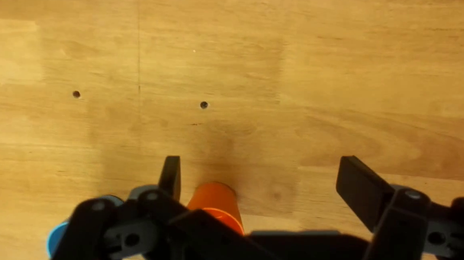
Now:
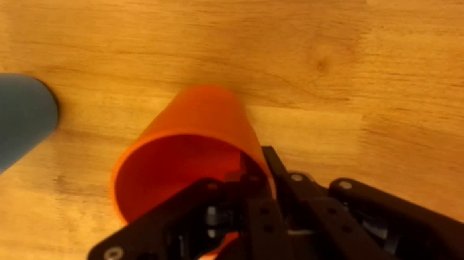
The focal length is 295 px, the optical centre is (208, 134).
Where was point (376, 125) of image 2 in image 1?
[307, 225]
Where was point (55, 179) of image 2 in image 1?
hidden
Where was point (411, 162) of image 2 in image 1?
hidden
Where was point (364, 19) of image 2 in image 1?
[296, 175]
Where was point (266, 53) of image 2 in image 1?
[247, 188]
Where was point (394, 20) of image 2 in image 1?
[311, 176]
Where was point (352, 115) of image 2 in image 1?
[294, 220]
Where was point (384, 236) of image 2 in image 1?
on the gripper
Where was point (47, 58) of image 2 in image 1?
[124, 186]
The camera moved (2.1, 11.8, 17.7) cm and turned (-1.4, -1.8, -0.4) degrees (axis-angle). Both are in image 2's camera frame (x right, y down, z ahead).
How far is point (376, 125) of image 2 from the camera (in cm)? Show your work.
In image 1: (307, 225)
Lens distortion: small
With the camera's turn undone = (307, 225) rotated by (1.4, 1.8, 0.4) degrees = (316, 219)
Parallax in y = 219 - 125 = 94 px
Pixels from centre = 219 - 134 = 85 px
Depth = (focal length * move down - pixels from centre * move ahead) / parallax = (295 * 11.8 - 85 * 17.7) / 94 = (3481 - 1504.5) / 94 = 1976.5 / 94 = 21.0 cm
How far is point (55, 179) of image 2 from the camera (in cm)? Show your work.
In image 1: hidden, so can't triangulate
Depth ~ 25.9 cm
